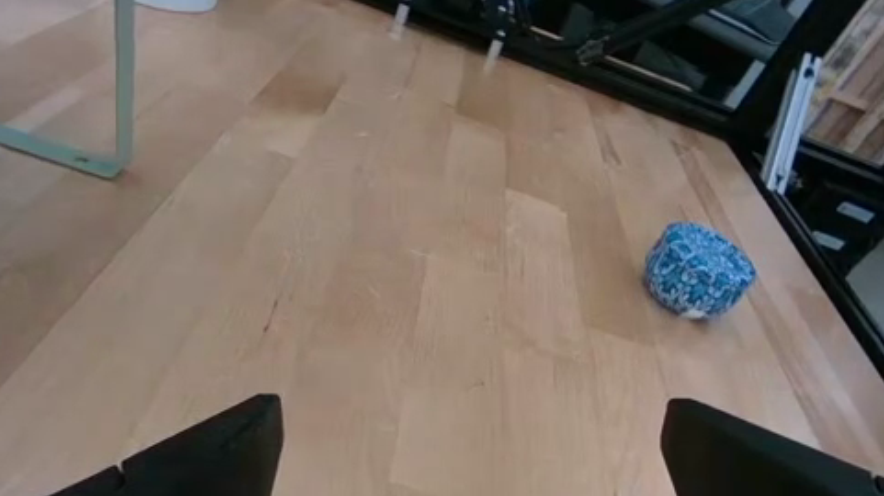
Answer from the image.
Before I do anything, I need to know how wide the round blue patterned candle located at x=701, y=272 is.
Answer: 5.9 centimetres
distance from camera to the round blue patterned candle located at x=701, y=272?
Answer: 36.4 centimetres
